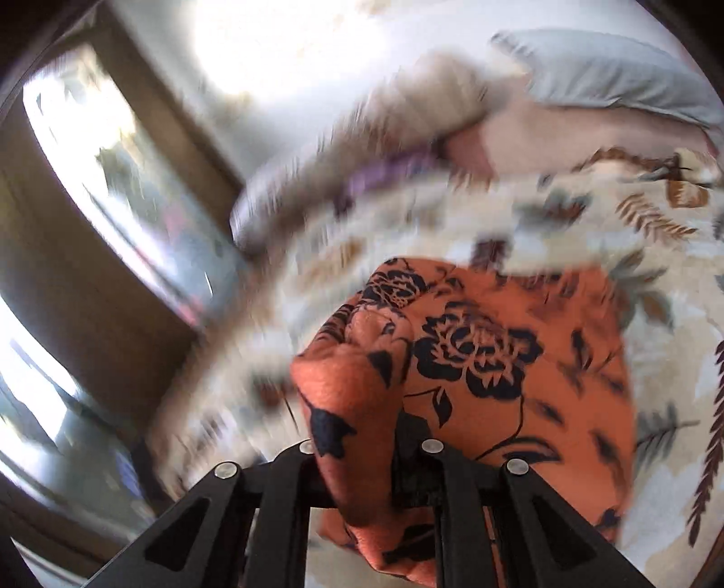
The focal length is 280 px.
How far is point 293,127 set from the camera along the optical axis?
2.685ft

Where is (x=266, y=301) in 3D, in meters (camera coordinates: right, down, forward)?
(-0.210, -0.036, 0.559)

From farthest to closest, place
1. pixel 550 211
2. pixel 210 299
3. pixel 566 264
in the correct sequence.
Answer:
pixel 210 299 > pixel 550 211 > pixel 566 264

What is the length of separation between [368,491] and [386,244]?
446 mm

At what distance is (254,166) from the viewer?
0.992 m

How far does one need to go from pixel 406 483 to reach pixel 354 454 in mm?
20

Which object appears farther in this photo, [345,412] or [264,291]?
[264,291]

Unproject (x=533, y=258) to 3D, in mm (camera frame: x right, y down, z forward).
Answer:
(217, -78, 311)

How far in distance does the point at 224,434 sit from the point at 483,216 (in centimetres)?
53.3

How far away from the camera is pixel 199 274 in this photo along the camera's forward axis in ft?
2.919

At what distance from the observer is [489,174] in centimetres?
48.2

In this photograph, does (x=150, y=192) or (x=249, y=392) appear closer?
(x=249, y=392)

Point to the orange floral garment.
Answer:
(520, 362)

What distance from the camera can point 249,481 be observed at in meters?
0.066

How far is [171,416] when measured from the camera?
0.469m

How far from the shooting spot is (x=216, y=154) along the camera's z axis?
34.76 inches

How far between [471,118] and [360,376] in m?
0.534

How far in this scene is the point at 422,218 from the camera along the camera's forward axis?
47.8cm
